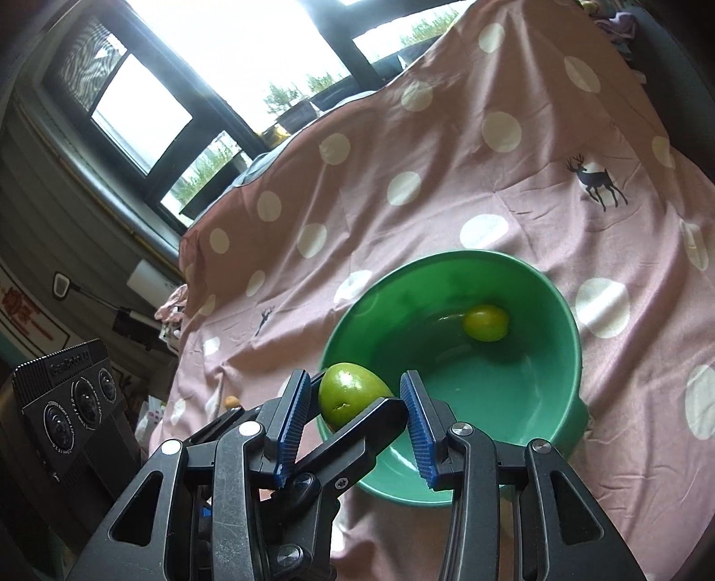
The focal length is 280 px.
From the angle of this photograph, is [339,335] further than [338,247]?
No

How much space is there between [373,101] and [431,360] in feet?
1.644

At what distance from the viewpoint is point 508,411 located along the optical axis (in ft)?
0.625

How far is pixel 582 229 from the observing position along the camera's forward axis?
0.746 ft

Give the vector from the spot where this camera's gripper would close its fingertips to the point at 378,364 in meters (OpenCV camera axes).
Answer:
(0.021, 0.022, 0.146)

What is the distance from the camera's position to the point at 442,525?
16.1cm

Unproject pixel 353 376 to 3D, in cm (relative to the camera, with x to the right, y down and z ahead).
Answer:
(-0.1, 3.0, 11.7)

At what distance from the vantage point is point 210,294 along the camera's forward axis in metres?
0.699

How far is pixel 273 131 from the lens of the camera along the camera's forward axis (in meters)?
1.064

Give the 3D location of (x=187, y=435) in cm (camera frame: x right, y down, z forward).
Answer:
(-33.7, 25.7, 42.9)

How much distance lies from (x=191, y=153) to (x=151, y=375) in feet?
6.093

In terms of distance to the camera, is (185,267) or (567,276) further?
(185,267)

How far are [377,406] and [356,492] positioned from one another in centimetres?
15.7

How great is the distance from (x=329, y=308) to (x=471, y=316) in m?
0.184

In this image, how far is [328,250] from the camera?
18.78 inches

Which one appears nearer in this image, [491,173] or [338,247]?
[491,173]

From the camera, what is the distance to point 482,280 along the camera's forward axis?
228 mm

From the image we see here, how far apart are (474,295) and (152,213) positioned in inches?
61.68

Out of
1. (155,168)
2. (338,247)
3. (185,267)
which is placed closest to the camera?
(338,247)

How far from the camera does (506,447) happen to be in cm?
7.1

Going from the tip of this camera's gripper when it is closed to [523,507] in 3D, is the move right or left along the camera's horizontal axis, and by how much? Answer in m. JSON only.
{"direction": "right", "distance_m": 0.046}

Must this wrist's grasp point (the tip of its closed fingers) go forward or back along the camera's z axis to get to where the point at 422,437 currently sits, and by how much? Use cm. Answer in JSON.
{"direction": "back", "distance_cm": 5.0}

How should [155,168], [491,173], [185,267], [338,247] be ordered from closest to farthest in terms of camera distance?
[491,173] < [338,247] < [185,267] < [155,168]

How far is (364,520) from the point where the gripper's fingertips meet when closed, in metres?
0.150

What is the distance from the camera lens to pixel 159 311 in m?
0.754

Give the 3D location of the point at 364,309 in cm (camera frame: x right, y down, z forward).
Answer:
(0.8, 0.3, 26.1)

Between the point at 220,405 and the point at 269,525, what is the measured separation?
1.323 feet
